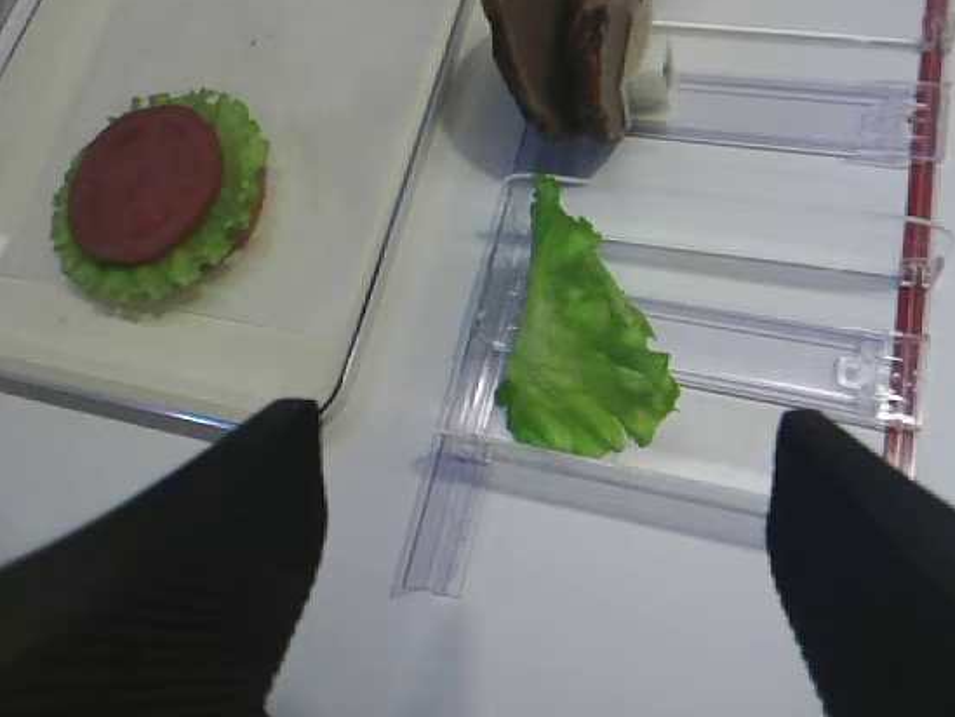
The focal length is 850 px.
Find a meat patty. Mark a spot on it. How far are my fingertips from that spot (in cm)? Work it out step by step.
Where the fingertips would meet: at (556, 447), depth ≈ 12.2 cm
Meat patty: at (146, 185), depth ≈ 40.6 cm
Ahead = object depth − fingertip depth = 40.6 − 12.2 = 28.4 cm
Right of the fingertips ≈ -19.5 cm
Down from the fingertips ≈ -6.7 cm
Straight-line distance = √(ahead² + right² + down²) = √(28.4² + (-19.5)² + (-6.7)²) = 35.1 cm
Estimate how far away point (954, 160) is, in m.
0.367
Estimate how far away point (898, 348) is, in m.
0.341
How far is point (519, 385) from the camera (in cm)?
33.0
